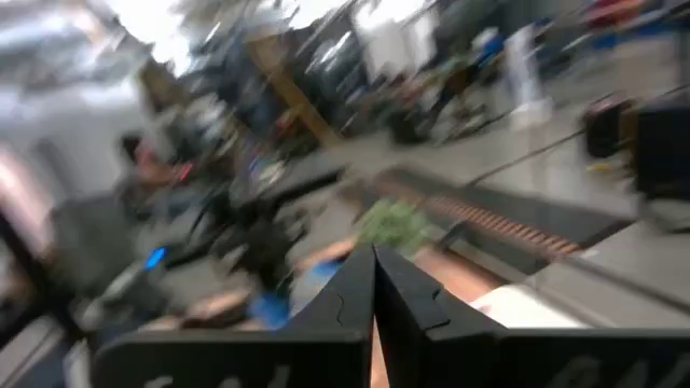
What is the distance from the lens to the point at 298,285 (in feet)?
2.230

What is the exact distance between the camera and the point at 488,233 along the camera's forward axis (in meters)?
2.504

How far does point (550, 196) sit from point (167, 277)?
8.930ft

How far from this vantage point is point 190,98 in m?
4.559

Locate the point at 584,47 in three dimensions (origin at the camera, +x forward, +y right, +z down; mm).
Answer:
(4539, 3180, -1943)

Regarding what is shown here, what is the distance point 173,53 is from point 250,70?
3.188 feet

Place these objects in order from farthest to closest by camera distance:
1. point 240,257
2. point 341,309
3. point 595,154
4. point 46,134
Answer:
point 46,134, point 595,154, point 240,257, point 341,309

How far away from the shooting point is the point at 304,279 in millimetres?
689

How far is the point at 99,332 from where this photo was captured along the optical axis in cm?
67.9

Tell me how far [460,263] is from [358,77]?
4.867 metres

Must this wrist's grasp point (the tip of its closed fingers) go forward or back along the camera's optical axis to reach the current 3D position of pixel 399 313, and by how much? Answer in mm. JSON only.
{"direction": "back", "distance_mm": 34}

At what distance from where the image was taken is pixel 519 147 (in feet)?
12.887

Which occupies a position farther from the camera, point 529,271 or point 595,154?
point 595,154

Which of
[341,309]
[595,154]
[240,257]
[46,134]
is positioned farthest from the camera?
[46,134]

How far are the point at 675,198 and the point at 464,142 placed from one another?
2756 mm

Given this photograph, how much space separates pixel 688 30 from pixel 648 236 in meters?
1.412

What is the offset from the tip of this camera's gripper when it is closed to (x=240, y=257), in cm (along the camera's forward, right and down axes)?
(46.2, -17.7, 8.2)

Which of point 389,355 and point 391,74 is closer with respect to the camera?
point 389,355

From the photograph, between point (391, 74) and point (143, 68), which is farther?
point (391, 74)

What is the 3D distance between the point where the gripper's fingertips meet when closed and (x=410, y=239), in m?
0.600

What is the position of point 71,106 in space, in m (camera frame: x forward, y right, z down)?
(4.045, -3.171, -1.050)

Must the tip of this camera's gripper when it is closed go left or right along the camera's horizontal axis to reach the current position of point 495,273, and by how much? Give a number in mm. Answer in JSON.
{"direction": "right", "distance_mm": 271}

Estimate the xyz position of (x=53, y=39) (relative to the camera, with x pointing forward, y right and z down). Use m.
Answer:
(3.876, -3.241, -1.754)

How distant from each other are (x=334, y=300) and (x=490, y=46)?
5.607 m

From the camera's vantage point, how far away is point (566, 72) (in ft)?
15.366

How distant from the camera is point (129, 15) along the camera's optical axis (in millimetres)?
4149

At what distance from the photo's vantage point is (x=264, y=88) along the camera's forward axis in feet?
15.730
